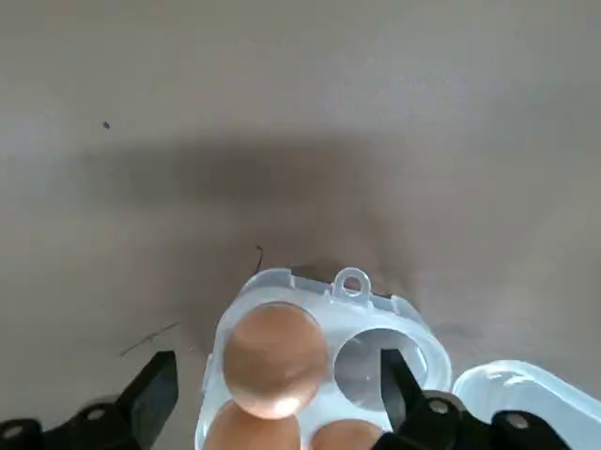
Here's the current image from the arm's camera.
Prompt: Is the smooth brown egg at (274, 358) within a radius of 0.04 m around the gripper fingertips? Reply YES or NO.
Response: YES

